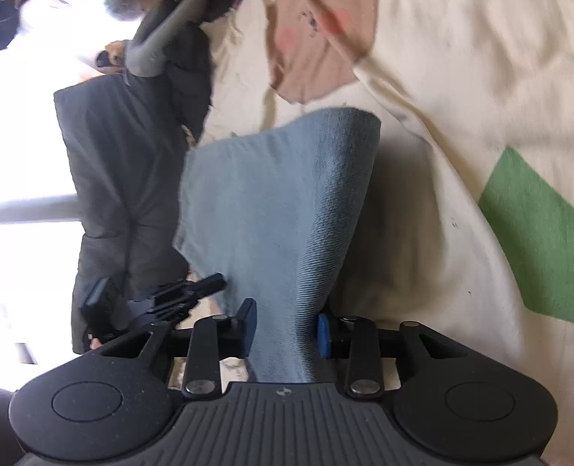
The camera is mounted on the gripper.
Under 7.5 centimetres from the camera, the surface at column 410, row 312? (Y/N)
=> N
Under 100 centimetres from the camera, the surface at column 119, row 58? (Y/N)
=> Y
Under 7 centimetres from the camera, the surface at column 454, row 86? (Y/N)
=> N
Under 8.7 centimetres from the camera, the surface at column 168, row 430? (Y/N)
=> Y
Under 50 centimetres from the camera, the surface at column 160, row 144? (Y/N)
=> N
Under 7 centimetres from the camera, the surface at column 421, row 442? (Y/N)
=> Y
